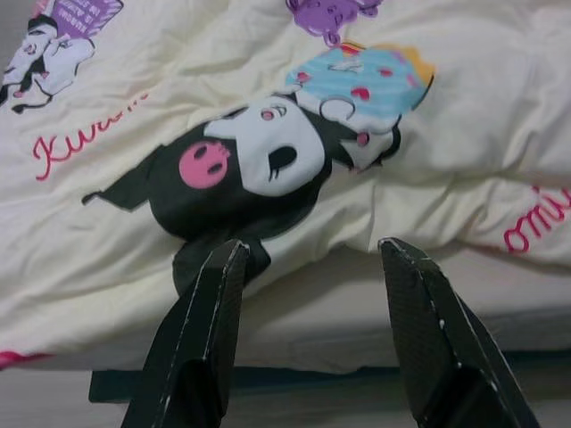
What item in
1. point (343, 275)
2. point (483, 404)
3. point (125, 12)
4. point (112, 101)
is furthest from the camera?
point (125, 12)

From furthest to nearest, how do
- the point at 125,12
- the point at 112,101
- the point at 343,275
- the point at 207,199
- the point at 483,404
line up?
the point at 125,12 > the point at 112,101 > the point at 343,275 > the point at 207,199 > the point at 483,404

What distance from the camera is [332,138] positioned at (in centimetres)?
26.9

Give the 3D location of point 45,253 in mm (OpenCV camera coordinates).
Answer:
(-185, 30, 278)

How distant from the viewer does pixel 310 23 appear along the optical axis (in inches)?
15.85

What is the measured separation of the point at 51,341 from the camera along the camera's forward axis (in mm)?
247

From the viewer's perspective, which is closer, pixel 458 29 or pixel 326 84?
pixel 326 84

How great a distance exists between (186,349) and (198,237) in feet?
0.691

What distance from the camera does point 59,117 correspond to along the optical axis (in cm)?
36.4

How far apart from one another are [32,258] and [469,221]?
1.155 feet

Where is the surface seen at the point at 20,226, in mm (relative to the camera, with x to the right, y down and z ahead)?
(-223, 10, 305)

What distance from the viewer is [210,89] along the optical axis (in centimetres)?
36.2

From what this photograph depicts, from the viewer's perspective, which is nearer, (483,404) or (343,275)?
(483,404)

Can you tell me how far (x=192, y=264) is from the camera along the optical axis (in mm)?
269

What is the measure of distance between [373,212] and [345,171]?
3.8cm

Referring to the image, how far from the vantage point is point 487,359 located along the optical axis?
0.066 m

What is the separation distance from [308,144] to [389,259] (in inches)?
6.87

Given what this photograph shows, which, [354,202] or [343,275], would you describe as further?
[343,275]

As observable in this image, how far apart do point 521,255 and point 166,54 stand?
0.406m

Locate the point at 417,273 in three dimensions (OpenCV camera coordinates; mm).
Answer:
(30, 14, 85)

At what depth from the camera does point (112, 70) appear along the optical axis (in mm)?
392

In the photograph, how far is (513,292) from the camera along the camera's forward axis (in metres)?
0.315

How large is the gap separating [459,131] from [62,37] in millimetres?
463
